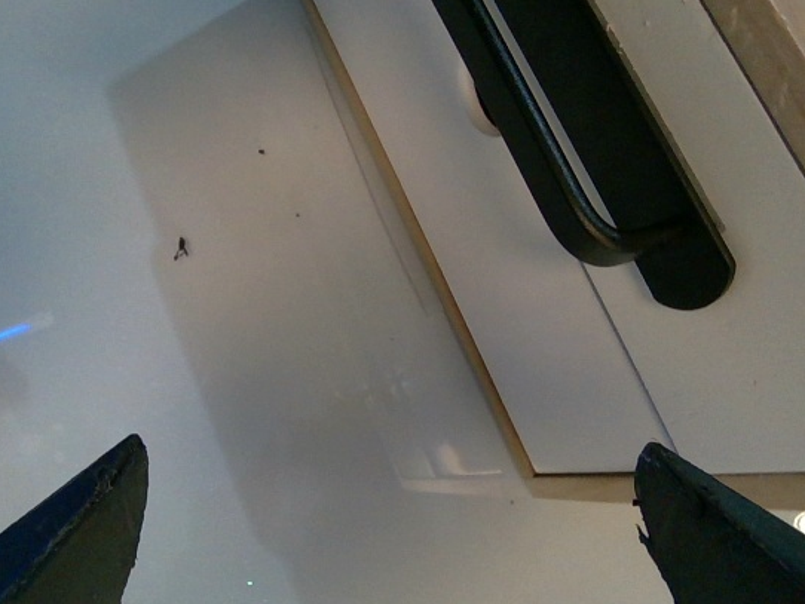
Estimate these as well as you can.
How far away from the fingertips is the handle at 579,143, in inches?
4.8 in.
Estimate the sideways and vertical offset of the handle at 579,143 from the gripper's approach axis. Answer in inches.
Right 2.4 in, up 1.2 in.
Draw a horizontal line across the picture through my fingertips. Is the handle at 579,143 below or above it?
Above.
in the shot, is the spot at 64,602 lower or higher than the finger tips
Lower.
